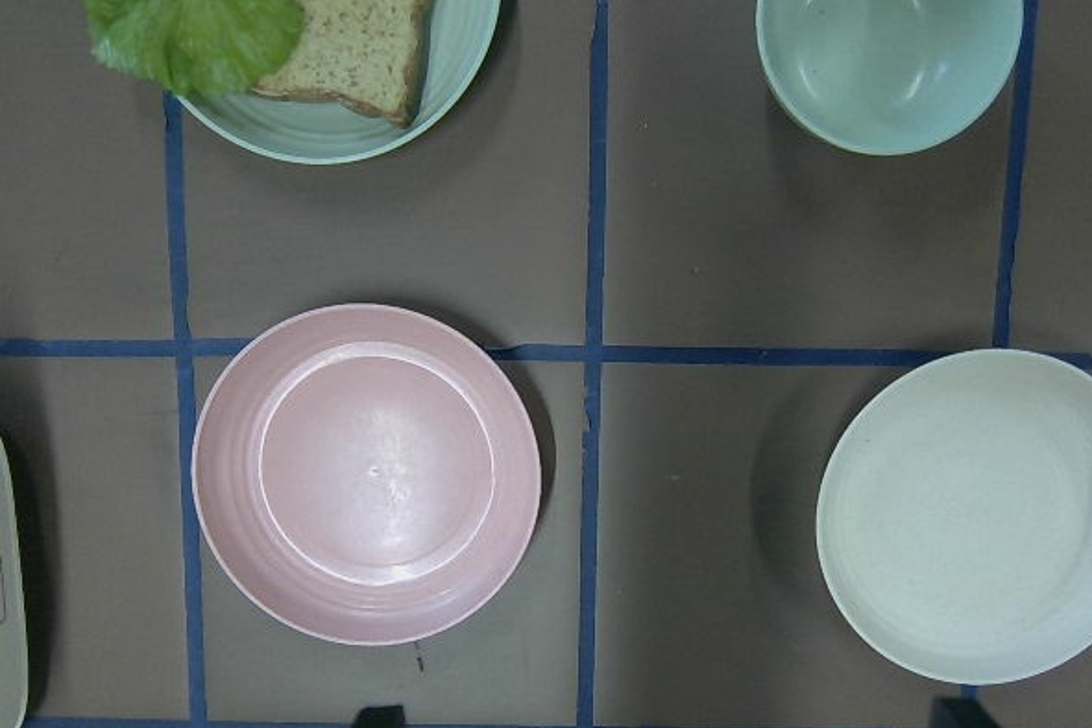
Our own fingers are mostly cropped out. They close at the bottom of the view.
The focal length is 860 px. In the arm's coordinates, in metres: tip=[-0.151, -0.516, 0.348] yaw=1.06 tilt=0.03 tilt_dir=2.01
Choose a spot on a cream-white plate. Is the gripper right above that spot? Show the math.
Cream-white plate: at (987, 503)
Going straight down, the gripper lands at: (610, 456)
Error right in the image ≈ 0.226 m
Error up in the image ≈ -0.034 m
Image right, in the arm's axes = (cos(yaw), sin(yaw)) = (cos(1.06), sin(1.06)) = (0.489, 0.872)
Image up, in the arm's axes = (-sin(yaw), cos(yaw)) = (-0.872, 0.489)
Move = error right × image right + error up × image up = 0.226 × (0.489, 0.872) + (-0.034) × (-0.872, 0.489) = (0.140, 0.180) m
Goal = tip + move = (-0.151, -0.516) + (0.140, 0.180) = (-0.011, -0.336) m
Distance to move = √(0.140² + 0.180²) = 0.228 m
Lined up (within 0.02 m)? 0.228 ≥ 0.02, so no
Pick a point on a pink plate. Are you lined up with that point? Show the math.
Pink plate: at (366, 475)
Going straight down, the gripper lands at: (610, 456)
Error right in the image ≈ -0.148 m
Error up in the image ≈ -0.008 m
Image right, in the arm's axes = (cos(yaw), sin(yaw)) = (cos(1.06), sin(1.06)) = (0.489, 0.872)
Image up, in the arm's axes = (-sin(yaw), cos(yaw)) = (-0.872, 0.489)
Move = error right × image right + error up × image up = -0.148 × (0.489, 0.872) + (-0.008) × (-0.872, 0.489) = (-0.065, -0.133) m
Goal = tip + move = (-0.151, -0.516) + (-0.065, -0.133) = (-0.216, -0.649) m
Distance to move = √((-0.065)² + (-0.133)²) = 0.148 m
Lined up (within 0.02 m)? 0.148 ≥ 0.02, so no
